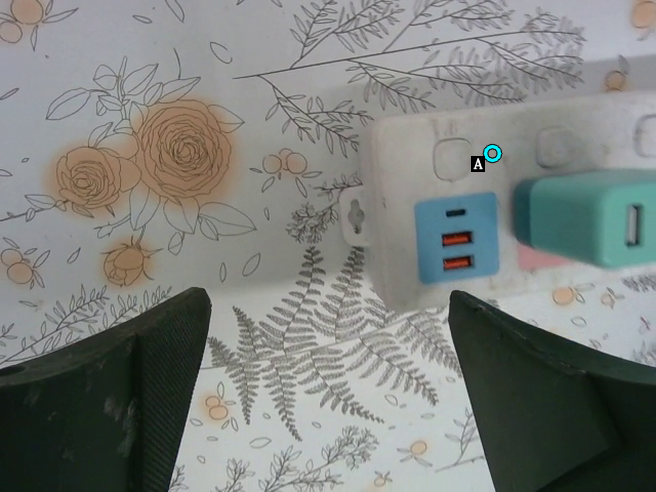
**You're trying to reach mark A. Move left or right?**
right

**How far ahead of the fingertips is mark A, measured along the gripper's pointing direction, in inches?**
1.8

